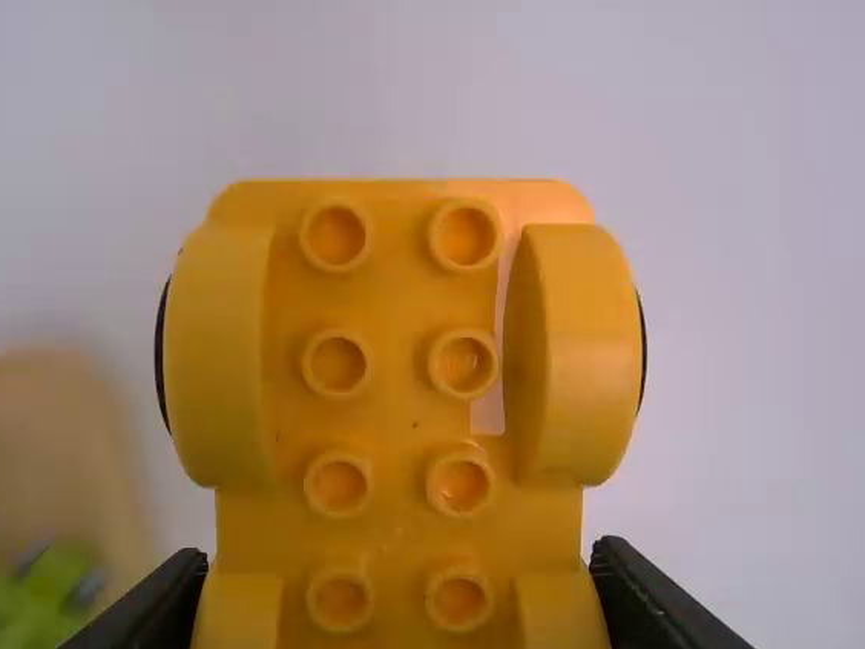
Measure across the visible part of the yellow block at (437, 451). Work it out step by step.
Physical size ≈ 5.3 cm
Endpoints: (178, 451), (624, 451)
Size in the image = 624 - 178 = 446 px
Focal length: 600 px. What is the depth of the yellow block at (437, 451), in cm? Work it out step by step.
Depth = focal length · physical size / size in the image = 600 · 5.3 / 446 = 7.1 cm
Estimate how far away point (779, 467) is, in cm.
27.6
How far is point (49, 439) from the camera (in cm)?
25.5
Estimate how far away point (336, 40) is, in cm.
26.8
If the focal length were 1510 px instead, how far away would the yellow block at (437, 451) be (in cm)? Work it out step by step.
Depth = focal length · physical size / size in the image = 1510 · 5.3 / 446 = 17.9 cm
